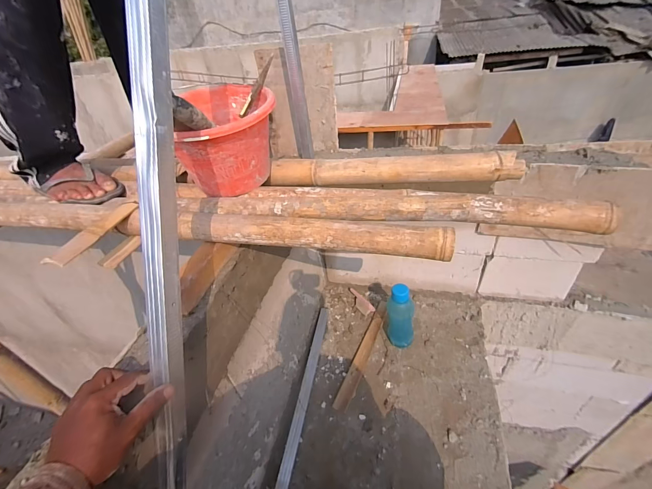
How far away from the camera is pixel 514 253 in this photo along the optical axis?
102.3 cm

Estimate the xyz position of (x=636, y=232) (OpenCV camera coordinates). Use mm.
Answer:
(874, -33, 862)

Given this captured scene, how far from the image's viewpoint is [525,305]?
114.1cm

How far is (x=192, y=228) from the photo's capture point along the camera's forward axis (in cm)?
56.4

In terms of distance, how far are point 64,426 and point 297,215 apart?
0.420 metres

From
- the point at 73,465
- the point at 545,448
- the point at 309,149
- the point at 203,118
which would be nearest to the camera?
the point at 73,465

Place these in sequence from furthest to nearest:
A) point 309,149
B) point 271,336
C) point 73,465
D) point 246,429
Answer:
point 309,149 > point 271,336 > point 246,429 > point 73,465

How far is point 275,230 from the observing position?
53.2 centimetres

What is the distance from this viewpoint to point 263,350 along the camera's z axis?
0.764 m

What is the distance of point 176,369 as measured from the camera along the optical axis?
42.9 cm

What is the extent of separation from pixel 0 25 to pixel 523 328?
1622mm

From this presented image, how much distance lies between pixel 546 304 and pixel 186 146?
1.264 m

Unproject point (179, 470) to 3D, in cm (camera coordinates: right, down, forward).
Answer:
(-21.5, 33.3, 45.0)

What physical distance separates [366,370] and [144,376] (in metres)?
0.745

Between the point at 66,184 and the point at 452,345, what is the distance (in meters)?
1.161

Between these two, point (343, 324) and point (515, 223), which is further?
point (343, 324)

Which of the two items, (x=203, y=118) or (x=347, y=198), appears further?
(x=347, y=198)

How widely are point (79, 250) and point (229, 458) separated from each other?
490 mm

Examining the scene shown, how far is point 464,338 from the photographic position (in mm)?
1066

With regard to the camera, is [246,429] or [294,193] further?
[246,429]

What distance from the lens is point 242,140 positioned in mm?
546

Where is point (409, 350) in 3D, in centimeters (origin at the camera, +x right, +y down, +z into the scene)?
(28.8, 36.4, 105.0)

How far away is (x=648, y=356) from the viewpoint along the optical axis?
1126mm
